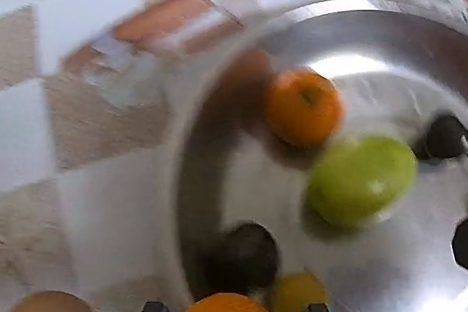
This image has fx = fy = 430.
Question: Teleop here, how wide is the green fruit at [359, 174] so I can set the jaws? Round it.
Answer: ~4 cm

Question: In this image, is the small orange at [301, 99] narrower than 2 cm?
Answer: no

